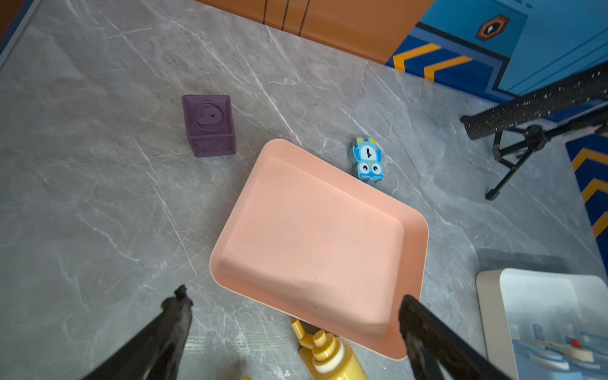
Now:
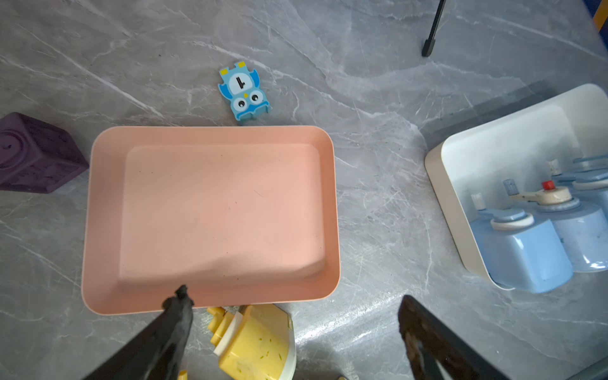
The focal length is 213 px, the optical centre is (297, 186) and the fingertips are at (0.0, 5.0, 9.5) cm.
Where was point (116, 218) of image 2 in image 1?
[242, 205]
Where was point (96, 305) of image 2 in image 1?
[214, 271]
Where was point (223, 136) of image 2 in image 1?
[344, 183]
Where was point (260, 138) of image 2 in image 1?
[368, 198]
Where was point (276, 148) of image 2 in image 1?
[374, 212]
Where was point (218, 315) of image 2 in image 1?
[327, 335]
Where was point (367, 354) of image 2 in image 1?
out of view
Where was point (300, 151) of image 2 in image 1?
[391, 223]
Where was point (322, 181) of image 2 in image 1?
[402, 256]
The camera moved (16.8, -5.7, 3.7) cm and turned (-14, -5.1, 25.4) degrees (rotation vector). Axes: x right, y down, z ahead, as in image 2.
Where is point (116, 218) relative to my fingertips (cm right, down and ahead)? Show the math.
Same point in image 1: (242, 205)
Lens distortion: small
Without the rotation = (242, 205) rotated by (14, 5.1, -25.4) degrees = (263, 172)
Disparity in x = 263 - 116 = 147 px
Pixels from centre = 263 - 297 = -34 px
Depth = (focal length * move right - pixels from centre * move ahead) / disparity = (213 * 16.8 - (-34) * 3.7) / 147 = (3578.4 - (-125.8)) / 147 = 3704.2 / 147 = 25.2 cm
Right of the camera ≈ -21.4 cm
Down from the camera ≈ 3.6 cm
Offset = (right, down, depth) - fingertips = (-21.4, 3.6, 25.2) - (0.0, 5.0, 9.5) = (-21.4, -1.4, 15.7) cm
Would the fingertips close on that exact spot? no
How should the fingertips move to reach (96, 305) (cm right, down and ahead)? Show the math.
Same point in image 1: (214, 271)
Lens distortion: small
Without the rotation = (214, 271) rotated by (14, 5.1, -25.4) degrees = (269, 236)
Disparity in x = 269 - 96 = 173 px
Pixels from centre = 269 - 297 = -28 px
Depth = (focal length * move right - pixels from centre * move ahead) / disparity = (213 * 16.8 - (-28) * 3.7) / 173 = (3578.4 - (-103.6)) / 173 = 3682 / 173 = 21.3 cm
Right of the camera ≈ -20.1 cm
Down from the camera ≈ 11.1 cm
Offset = (right, down, depth) - fingertips = (-20.1, 11.1, 21.3) - (0.0, 5.0, 9.5) = (-20.1, 6.1, 11.8) cm
Would the fingertips close on that exact spot? no
